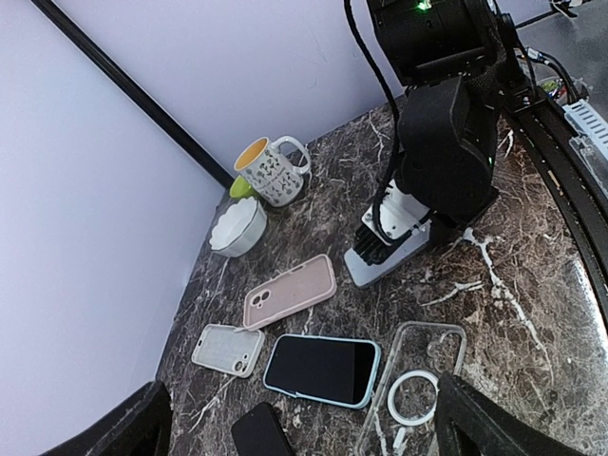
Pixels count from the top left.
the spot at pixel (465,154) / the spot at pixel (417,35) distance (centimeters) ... 9.1
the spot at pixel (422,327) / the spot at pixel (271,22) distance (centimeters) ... 67.4
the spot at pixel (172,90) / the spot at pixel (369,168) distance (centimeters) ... 59.3
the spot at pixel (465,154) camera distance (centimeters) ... 15.7
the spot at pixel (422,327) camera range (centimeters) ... 31.2
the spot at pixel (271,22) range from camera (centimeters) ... 62.8
